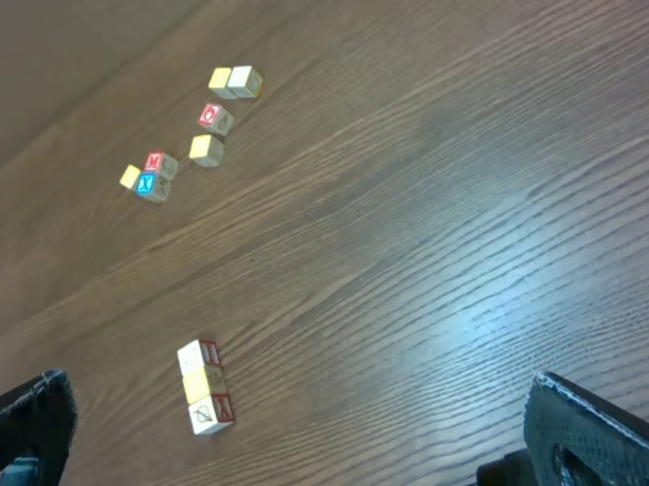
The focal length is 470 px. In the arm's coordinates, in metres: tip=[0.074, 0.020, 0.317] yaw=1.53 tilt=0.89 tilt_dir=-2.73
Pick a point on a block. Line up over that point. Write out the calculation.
Block: pixel (209, 411)
Spot straight below the gripper: (497, 394)
Offset right in the image ≈ -0.269 m
Offset up in the image ≈ -0.018 m
Image right, in the arm's axes = (cos(yaw), sin(yaw)) = (cos(1.53), sin(1.53)) = (0.041, 0.999)
Image up, in the arm's axes = (-sin(yaw), cos(yaw)) = (-0.999, 0.041)
Move = offset right × image right + offset up × image up = -0.269 × (0.041, 0.999) + (-0.018) × (-0.999, 0.041) = (0.007, -0.269) m
Target = tip + move = (0.074, 0.020) + (0.007, -0.269) = (0.081, -0.249) m
Distance to move = √(0.007² + (-0.269)²) = 0.269 m
Lined up already (within 0.02 m)? 0.269 ≥ 0.02, so no
